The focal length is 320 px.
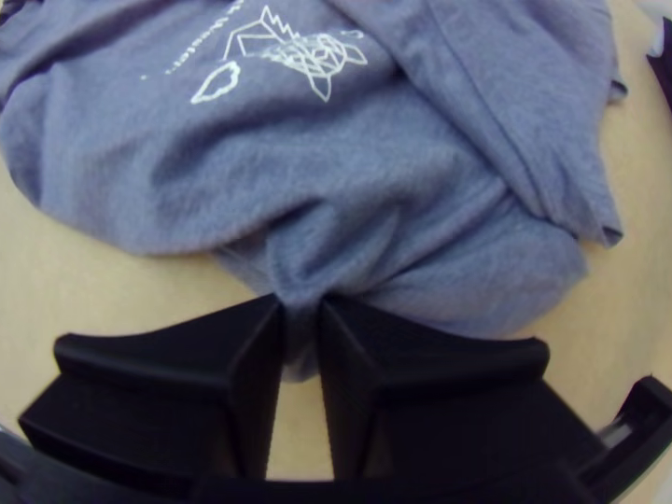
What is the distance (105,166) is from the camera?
106 mm

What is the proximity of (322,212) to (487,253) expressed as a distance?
6.6 centimetres

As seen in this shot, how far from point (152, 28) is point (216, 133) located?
97 mm

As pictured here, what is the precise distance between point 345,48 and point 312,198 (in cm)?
6.4

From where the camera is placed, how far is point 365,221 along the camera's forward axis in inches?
4.13

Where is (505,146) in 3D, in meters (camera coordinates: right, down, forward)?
(0.071, -0.041, 0.114)

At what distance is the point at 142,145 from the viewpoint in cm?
10.3

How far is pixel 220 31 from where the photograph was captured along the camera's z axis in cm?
11.1

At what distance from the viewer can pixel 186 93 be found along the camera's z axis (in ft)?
0.347

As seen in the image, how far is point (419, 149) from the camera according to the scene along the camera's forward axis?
0.362ft

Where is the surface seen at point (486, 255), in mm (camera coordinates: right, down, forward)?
(58, 3, 114)

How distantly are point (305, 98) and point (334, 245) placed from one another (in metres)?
0.054

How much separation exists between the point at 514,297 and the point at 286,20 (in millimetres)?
151

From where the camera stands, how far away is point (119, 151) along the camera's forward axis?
0.343 ft

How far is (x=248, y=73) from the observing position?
0.343ft

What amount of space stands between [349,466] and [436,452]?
0.034m

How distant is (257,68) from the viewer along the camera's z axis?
0.105 meters

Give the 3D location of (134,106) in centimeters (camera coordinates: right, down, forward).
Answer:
(-8.7, -6.1, 10.8)
